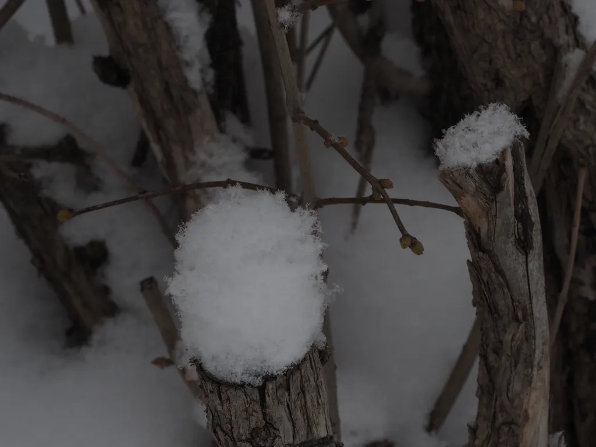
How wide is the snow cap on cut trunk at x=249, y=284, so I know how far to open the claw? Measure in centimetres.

5.4 centimetres

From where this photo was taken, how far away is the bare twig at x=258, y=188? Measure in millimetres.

290 millimetres

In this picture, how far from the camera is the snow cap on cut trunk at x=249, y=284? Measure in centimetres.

25.3 centimetres

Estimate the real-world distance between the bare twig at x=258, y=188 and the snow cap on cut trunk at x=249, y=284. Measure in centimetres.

5.0 centimetres

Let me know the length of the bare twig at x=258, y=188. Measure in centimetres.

15.4 centimetres

